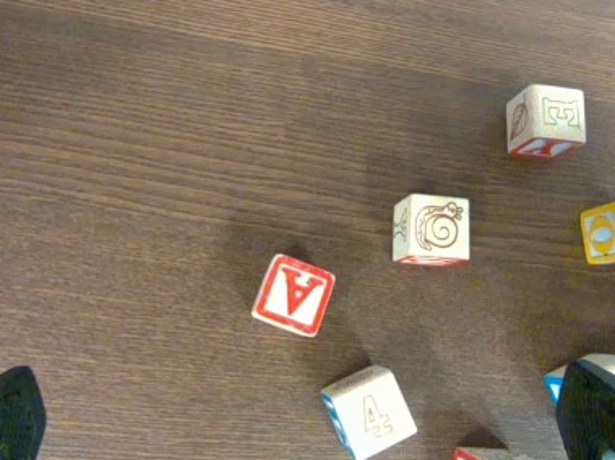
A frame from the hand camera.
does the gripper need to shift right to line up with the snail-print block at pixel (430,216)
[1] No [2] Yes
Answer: 2
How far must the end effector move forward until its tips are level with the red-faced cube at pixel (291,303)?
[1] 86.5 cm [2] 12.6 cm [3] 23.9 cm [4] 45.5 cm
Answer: 2
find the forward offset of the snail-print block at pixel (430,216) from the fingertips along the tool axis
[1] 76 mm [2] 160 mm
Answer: 2
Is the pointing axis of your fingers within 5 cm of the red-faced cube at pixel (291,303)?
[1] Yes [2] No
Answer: 2
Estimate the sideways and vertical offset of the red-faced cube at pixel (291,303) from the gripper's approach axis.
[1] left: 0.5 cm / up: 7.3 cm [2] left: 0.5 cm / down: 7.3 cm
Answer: 2
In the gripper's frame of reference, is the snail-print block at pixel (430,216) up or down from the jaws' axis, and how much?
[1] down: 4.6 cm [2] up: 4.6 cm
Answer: 1
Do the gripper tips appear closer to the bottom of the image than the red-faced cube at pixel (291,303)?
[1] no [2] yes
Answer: 2
